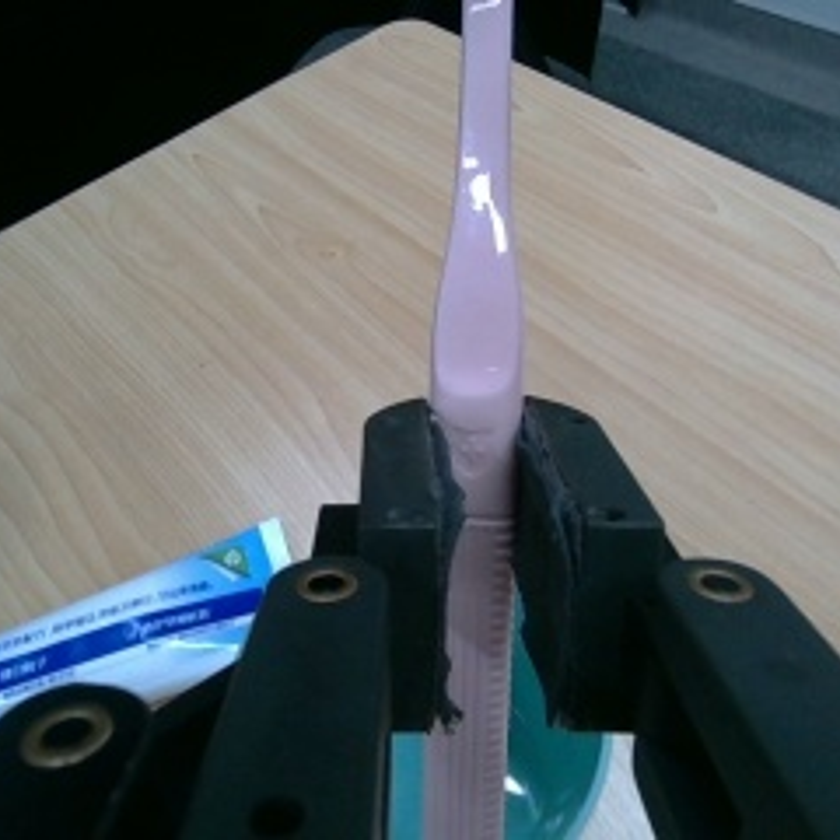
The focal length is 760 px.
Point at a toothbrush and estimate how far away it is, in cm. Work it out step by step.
Pixel: (477, 306)
Opposite edges: (434, 419), (518, 420)
Size in pixels = sqrt((518 - 434)**2 + (420 - 419)**2) = 84 px
True size ~ 1.1 cm
Depth = focal length * true size / size in pixels = 760 * 1.1 / 84 = 10.0 cm
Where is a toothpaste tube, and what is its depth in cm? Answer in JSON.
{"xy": [148, 635], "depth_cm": 26.5}
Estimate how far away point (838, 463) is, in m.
0.299
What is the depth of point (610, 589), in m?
0.077
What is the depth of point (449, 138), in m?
0.452
